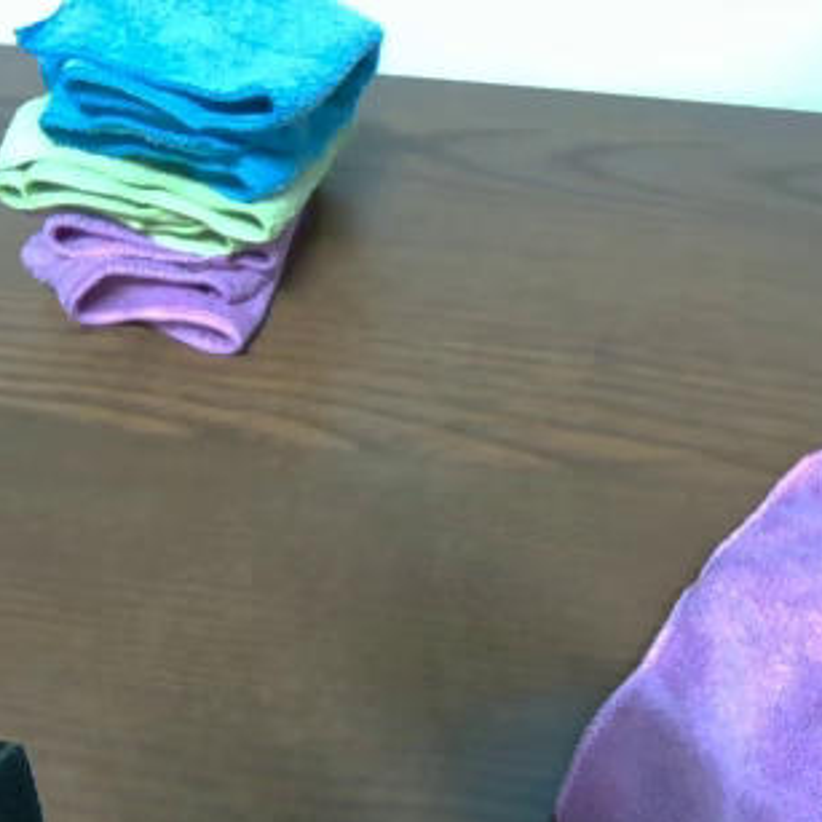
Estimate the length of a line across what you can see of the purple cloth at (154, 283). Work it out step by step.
Actual size: about 9.5 cm
Edges: (38, 281), (273, 287)
Size in pixels = sqrt((273 - 38)^2 + (287 - 281)^2) = 235 px
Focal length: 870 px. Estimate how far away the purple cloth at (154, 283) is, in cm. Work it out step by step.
Depth = focal length * actual size / size in pixels = 870 * 9.5 / 235 = 35.2 cm
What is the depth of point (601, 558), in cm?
29.0
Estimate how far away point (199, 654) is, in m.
0.256
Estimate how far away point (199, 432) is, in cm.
32.1
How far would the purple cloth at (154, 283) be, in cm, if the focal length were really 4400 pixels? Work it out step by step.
Depth = focal length * actual size / size in pixels = 4400 * 9.5 / 235 = 177.9 cm
